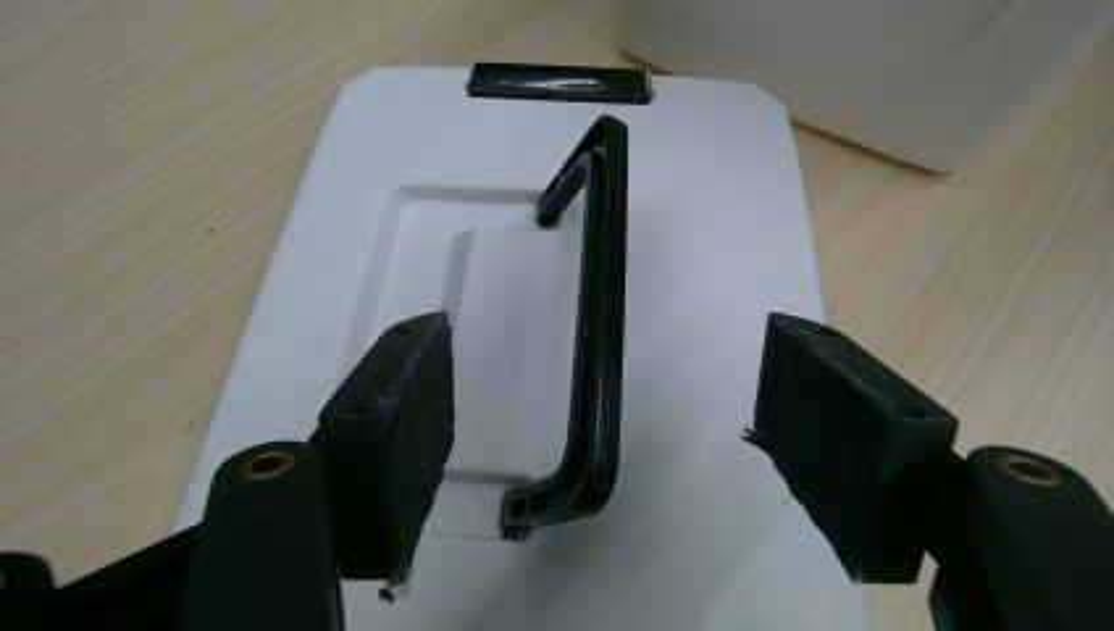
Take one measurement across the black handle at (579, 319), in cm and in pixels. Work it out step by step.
True span ~ 10.4 cm
Edge pixels: (555, 522), (604, 117)
Span in pixels = sqrt((604 - 555)**2 + (522 - 117)**2) = 408 px
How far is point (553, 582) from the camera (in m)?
0.143
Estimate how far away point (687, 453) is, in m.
0.157
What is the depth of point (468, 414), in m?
0.162
